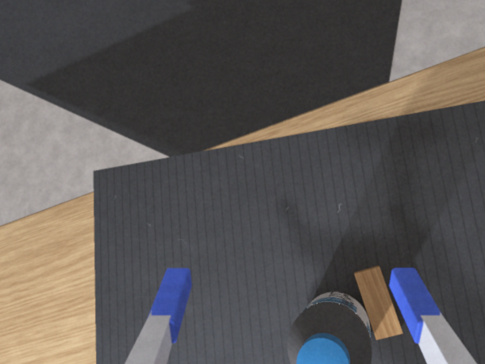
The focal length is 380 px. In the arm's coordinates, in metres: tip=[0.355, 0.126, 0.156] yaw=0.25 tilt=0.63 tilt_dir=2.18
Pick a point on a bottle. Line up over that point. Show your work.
Bottle: pixel (331, 343)
Where the gripper would land if it went straight down: (329, 260)
Error right in the image ≈ 0.011 m
Error up in the image ≈ -0.042 m
Image right, in the arm's axes = (cos(yaw), sin(yaw)) = (cos(0.25), sin(0.25)) = (0.969, 0.247)
Image up, in the arm's axes = (-sin(yaw), cos(yaw)) = (-0.247, 0.969)
Move = error right × image right + error up × image up = 0.011 × (0.969, 0.247) + (-0.042) × (-0.247, 0.969) = (0.021, -0.038) m
Target = tip + move = (0.355, 0.126) + (0.021, -0.038) = (0.376, 0.088) m
Distance to move = √(0.021² + (-0.038)²) = 0.043 m
Lined up to begin with (within 0.02 m)? 0.043 ≥ 0.02, so no
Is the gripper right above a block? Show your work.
Block: pixel (378, 303)
Where the gripper would land if it went straight down: (329, 260)
Error right in the image ≈ 0.041 m
Error up in the image ≈ -0.034 m
Image right, in the arm's axes = (cos(yaw), sin(yaw)) = (cos(0.25), sin(0.25)) = (0.969, 0.247)
Image up, in the arm's axes = (-sin(yaw), cos(yaw)) = (-0.247, 0.969)
Move = error right × image right + error up × image up = 0.041 × (0.969, 0.247) + (-0.034) × (-0.247, 0.969) = (0.048, -0.023) m
Target = tip + move = (0.355, 0.126) + (0.048, -0.023) = (0.403, 0.103) m
Distance to move = √(0.048² + (-0.023)²) = 0.053 m
Lined up (within 0.02 m)? 0.053 ≥ 0.02, so no
